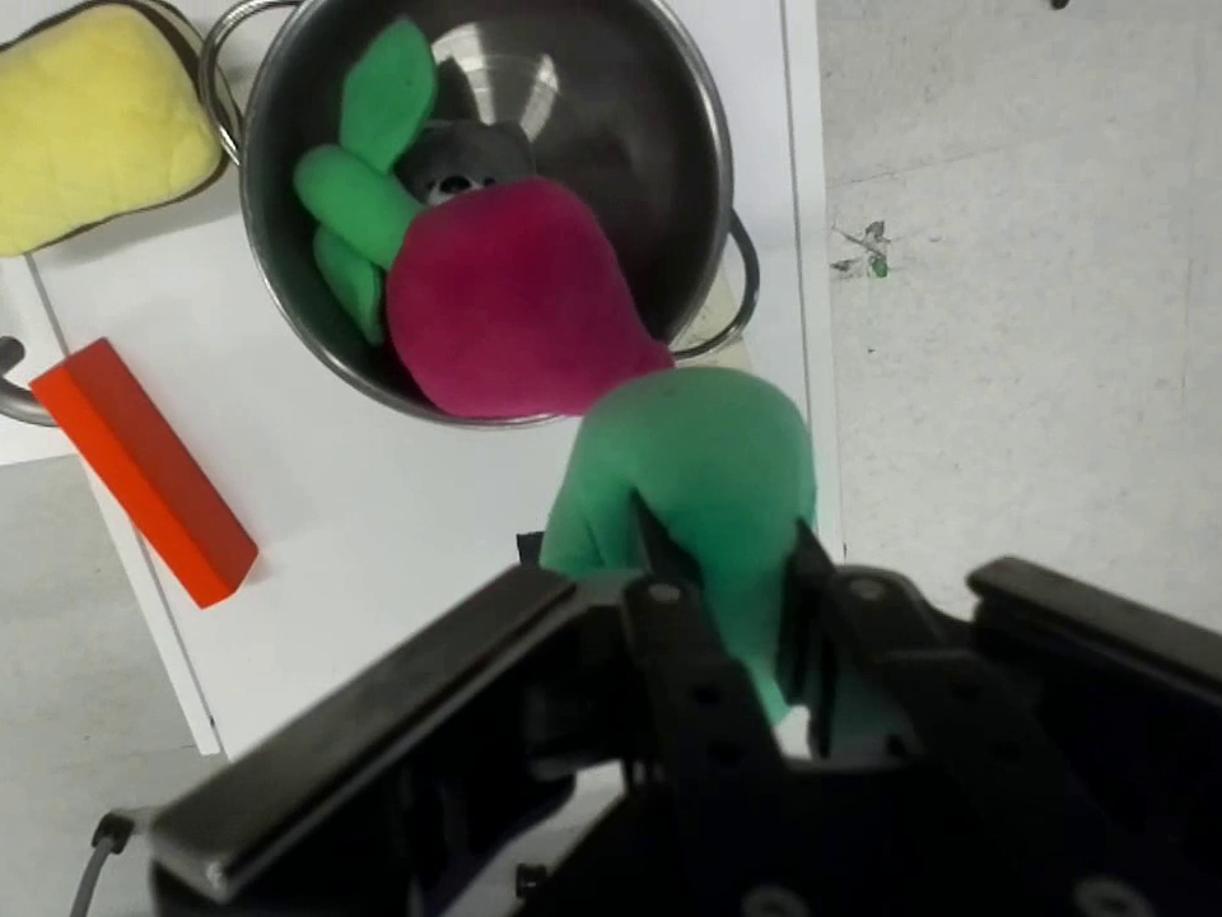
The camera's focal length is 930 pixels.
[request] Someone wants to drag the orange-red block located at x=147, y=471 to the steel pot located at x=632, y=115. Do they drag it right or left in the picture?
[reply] right
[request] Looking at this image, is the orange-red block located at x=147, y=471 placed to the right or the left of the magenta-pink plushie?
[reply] left
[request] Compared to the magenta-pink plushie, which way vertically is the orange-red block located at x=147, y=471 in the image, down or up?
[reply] down
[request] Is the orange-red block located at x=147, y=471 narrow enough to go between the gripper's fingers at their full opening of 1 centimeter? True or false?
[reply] false
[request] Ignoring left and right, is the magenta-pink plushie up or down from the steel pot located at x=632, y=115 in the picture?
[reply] down
